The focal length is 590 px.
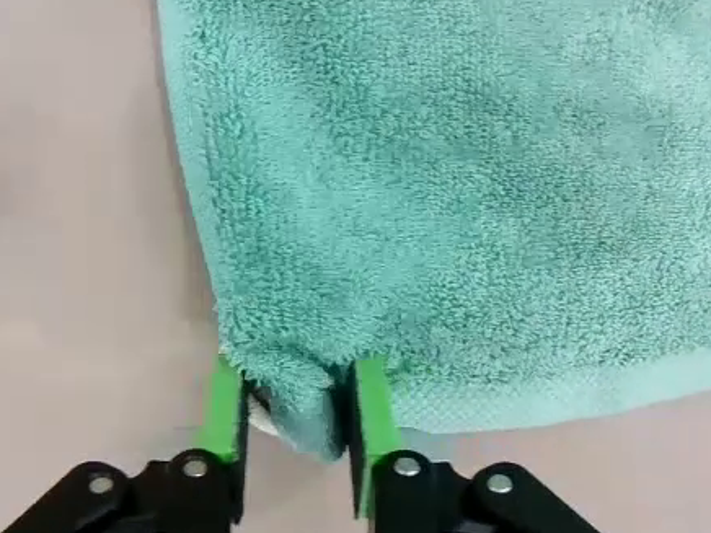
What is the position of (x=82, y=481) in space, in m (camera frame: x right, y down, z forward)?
(-0.045, 0.037, 0.089)

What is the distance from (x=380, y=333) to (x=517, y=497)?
0.059 metres

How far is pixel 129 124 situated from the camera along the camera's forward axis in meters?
0.129

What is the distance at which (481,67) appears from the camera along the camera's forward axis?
0.131 meters

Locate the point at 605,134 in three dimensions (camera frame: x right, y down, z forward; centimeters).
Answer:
(6.5, -3.3, 14.0)

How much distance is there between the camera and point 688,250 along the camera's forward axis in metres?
0.155

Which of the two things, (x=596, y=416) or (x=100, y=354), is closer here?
(x=100, y=354)

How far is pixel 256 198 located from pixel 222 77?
0.029 m

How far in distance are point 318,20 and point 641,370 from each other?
137mm

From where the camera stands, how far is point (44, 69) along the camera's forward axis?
4.80 inches

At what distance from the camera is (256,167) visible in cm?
13.1

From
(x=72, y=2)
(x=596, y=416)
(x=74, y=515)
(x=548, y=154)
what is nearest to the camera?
(x=74, y=515)

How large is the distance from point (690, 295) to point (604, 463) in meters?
0.064

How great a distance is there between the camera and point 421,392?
0.153 m

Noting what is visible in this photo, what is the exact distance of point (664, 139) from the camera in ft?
0.471

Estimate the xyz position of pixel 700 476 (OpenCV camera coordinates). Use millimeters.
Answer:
(137, 84, 195)

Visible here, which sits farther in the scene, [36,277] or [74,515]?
[36,277]

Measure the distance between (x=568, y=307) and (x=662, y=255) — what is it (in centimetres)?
3.3

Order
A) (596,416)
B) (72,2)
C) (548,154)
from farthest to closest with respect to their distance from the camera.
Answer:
(596,416) → (548,154) → (72,2)

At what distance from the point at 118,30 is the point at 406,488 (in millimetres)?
115

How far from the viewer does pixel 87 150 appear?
13.0cm

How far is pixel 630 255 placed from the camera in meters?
0.152

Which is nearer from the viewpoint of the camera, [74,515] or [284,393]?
[74,515]
